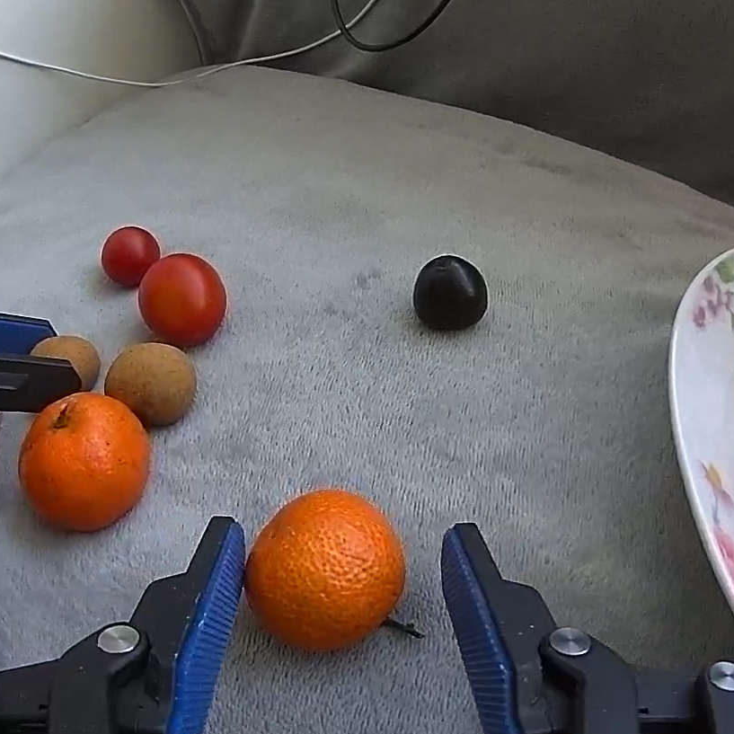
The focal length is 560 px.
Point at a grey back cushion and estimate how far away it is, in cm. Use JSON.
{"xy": [704, 7], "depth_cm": 16.4}
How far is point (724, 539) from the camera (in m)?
0.098
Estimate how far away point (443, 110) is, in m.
0.277
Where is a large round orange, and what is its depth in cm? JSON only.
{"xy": [325, 567], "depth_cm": 10.9}
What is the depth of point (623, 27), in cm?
20.1
